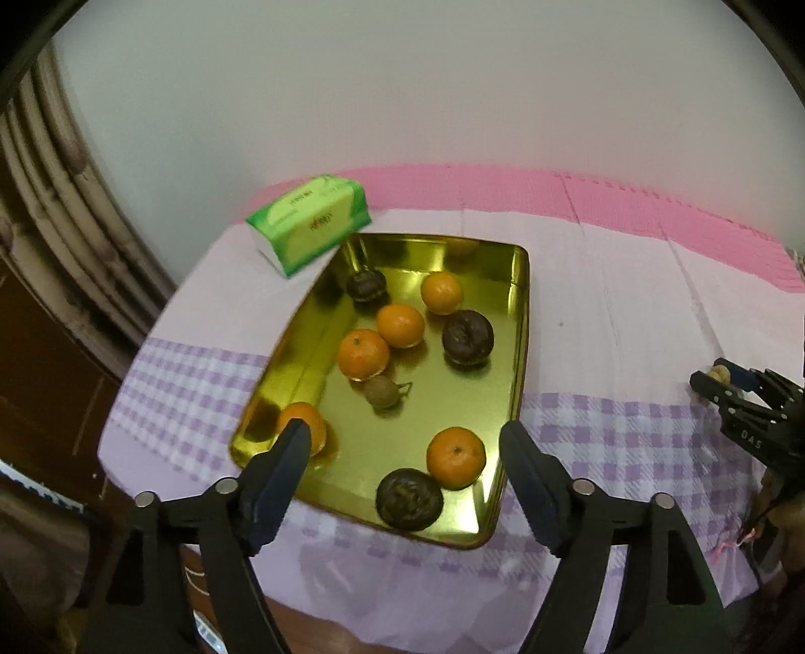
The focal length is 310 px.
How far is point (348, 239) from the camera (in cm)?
29.0
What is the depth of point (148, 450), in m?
0.234
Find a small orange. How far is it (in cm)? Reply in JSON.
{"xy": [365, 355], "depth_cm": 22.9}
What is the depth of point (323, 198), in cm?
32.6
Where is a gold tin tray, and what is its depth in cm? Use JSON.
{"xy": [370, 443], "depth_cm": 21.9}
